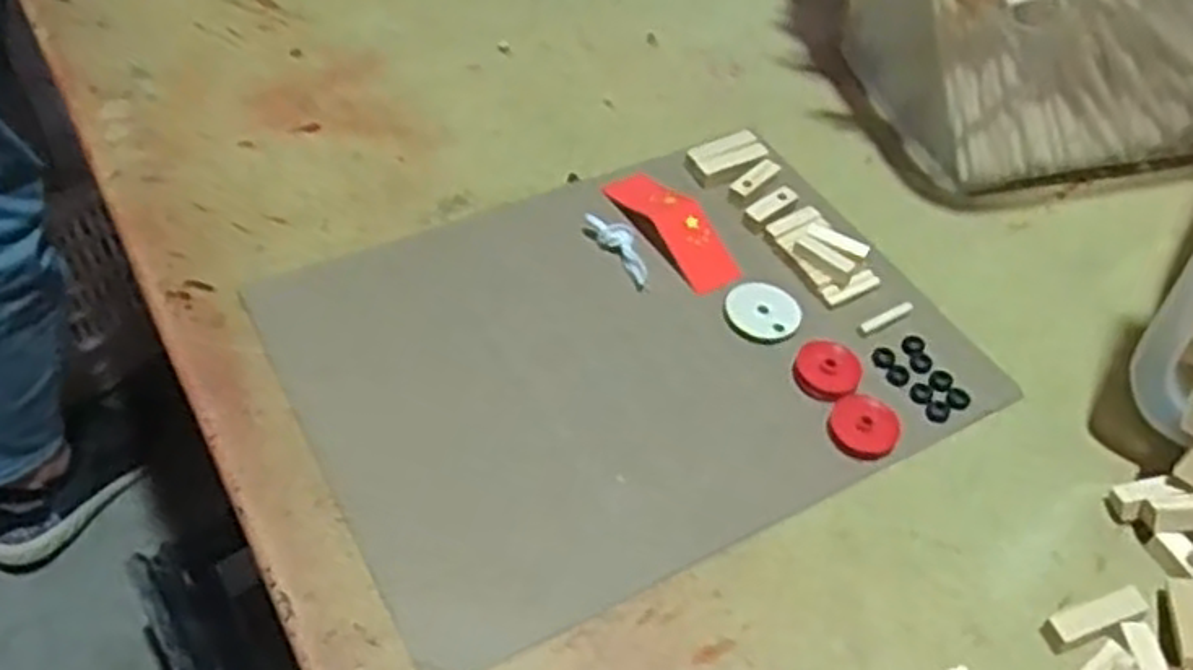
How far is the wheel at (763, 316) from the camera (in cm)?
46.7
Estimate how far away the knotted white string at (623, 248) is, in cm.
48.0
